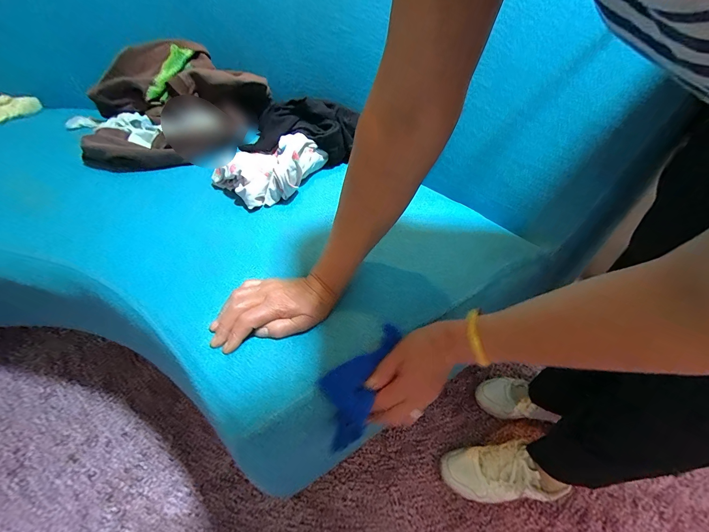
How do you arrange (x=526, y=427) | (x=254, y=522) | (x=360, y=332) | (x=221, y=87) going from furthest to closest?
1. (x=526, y=427)
2. (x=221, y=87)
3. (x=254, y=522)
4. (x=360, y=332)

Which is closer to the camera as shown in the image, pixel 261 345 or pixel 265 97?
pixel 261 345

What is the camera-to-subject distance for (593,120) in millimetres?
435

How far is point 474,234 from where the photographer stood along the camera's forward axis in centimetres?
54.2

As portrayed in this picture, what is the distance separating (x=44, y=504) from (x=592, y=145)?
1.072m

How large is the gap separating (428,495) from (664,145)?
0.695m

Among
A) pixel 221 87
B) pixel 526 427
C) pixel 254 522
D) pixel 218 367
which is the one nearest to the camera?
pixel 218 367

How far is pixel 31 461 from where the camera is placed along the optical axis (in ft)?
1.865

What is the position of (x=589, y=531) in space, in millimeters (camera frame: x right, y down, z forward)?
(428, 483, 555)

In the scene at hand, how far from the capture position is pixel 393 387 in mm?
352

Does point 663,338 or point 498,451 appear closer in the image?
point 663,338

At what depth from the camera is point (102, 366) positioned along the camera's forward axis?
0.703m

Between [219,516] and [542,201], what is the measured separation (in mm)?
790

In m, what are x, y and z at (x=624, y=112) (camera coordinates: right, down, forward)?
(0.365, -0.208, 0.411)

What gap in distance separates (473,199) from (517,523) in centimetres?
61.2

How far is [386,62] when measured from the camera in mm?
282

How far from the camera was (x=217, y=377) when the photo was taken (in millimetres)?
328

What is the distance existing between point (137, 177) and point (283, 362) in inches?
17.47

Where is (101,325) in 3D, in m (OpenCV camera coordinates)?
(-0.472, 0.111, 0.568)

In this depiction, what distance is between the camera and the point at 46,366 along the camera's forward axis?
0.690 meters

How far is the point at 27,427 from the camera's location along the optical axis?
23.89 inches

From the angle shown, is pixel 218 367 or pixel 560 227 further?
pixel 560 227

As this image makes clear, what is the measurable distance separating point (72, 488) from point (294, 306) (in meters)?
0.597
